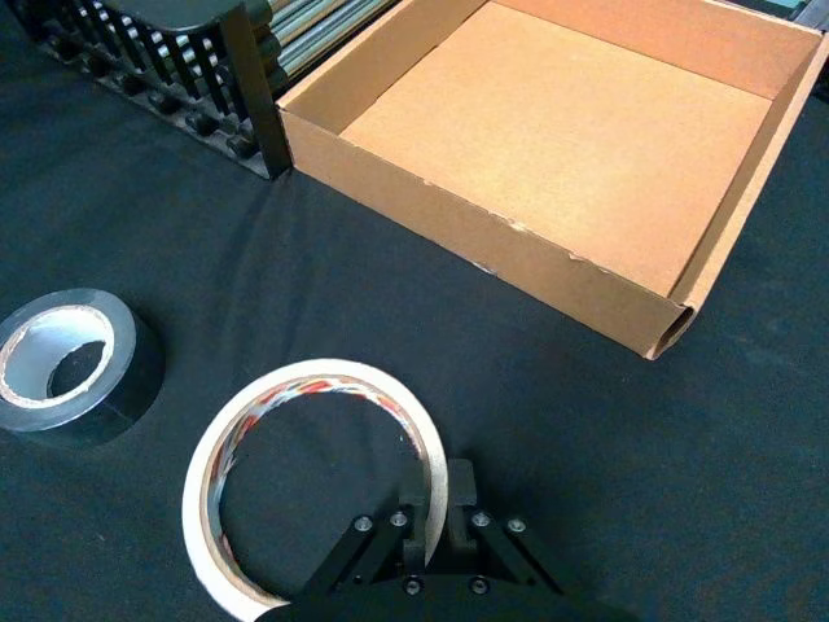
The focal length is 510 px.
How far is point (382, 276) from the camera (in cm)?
23.1
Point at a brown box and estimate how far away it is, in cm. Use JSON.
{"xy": [583, 145], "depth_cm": 27.1}
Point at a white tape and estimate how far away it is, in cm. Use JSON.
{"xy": [240, 596], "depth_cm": 16.4}
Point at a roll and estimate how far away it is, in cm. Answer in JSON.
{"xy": [68, 324], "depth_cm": 20.2}
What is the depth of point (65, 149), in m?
0.282
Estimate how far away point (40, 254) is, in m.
0.243
